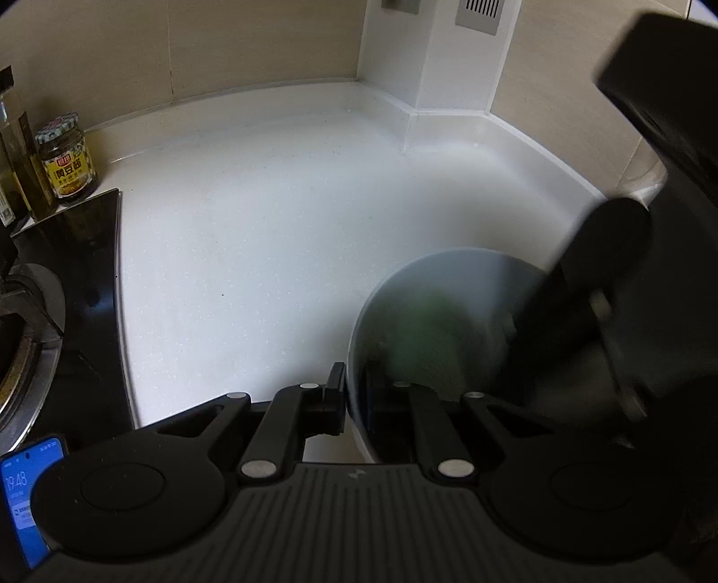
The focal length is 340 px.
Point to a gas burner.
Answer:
[18,314]

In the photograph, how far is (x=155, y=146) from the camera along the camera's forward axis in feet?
1.132

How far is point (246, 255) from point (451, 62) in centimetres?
35.6

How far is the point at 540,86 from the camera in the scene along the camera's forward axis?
32.9 centimetres

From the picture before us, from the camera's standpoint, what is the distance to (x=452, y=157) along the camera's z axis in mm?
396

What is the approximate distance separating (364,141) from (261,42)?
20.6 cm

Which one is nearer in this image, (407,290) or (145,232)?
(407,290)

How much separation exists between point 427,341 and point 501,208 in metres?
0.227

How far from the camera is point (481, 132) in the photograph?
43.0cm

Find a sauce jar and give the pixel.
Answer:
(67, 157)

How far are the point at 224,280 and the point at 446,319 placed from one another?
0.516 ft

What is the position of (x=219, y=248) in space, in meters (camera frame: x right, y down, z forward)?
(-0.118, -0.045, 0.246)

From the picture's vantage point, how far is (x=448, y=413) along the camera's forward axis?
92 millimetres

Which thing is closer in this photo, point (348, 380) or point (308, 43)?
point (348, 380)

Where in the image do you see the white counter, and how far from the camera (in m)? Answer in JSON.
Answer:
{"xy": [269, 224], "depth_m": 0.269}

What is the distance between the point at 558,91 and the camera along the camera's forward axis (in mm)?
312

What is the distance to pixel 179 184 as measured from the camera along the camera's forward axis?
296mm

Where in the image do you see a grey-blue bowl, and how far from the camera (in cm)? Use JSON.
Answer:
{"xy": [449, 273], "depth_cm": 17.7}

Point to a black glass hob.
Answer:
[85, 251]

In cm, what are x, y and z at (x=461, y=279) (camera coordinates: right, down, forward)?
(5.3, -1.4, 17.9)

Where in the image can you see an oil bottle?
(13, 148)

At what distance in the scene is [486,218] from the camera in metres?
0.317

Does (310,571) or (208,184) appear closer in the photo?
(310,571)
